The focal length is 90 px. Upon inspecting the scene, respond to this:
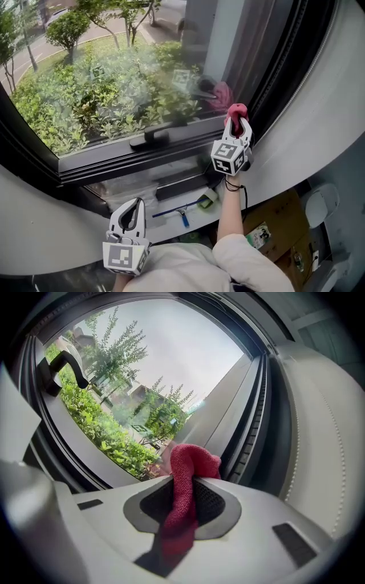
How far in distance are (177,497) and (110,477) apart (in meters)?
0.080

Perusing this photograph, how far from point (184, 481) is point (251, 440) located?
0.108m

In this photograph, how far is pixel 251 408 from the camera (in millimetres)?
138

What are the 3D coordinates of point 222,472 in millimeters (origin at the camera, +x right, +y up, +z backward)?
(52, -51, -106)

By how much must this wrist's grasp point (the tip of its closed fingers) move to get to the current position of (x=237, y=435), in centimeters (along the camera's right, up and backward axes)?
(9.2, 5.3, -1.8)

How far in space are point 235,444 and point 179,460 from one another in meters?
0.087

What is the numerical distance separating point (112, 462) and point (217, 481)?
0.141m

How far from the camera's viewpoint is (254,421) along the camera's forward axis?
118 mm

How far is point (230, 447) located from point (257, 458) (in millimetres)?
46

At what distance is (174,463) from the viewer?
9.8 cm

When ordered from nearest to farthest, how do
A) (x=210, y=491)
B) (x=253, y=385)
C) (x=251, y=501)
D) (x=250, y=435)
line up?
1. (x=251, y=501)
2. (x=210, y=491)
3. (x=250, y=435)
4. (x=253, y=385)

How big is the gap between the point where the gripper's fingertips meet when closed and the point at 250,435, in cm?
11.9

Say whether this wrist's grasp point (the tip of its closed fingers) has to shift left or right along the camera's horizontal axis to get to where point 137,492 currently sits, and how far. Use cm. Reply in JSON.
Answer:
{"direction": "left", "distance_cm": 3.0}

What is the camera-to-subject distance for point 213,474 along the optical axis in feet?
0.327

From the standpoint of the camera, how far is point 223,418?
18.1 cm

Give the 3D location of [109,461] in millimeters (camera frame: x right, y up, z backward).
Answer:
(-105, -37, -96)

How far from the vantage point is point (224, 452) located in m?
0.117

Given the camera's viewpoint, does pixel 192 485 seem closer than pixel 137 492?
No

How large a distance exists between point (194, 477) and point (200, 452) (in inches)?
1.23

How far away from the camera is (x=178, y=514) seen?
7.3 cm

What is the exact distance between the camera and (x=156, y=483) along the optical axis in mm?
76

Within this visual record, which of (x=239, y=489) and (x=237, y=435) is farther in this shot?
(x=237, y=435)

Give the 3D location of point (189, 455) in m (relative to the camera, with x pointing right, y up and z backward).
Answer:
(0.007, -0.025, -0.101)

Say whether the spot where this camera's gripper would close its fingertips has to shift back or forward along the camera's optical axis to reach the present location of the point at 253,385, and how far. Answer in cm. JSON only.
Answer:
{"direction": "forward", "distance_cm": 5.8}

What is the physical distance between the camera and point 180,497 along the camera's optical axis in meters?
0.083

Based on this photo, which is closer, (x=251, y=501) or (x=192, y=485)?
(x=251, y=501)

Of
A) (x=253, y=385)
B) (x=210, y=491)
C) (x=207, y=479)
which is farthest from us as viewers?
(x=253, y=385)
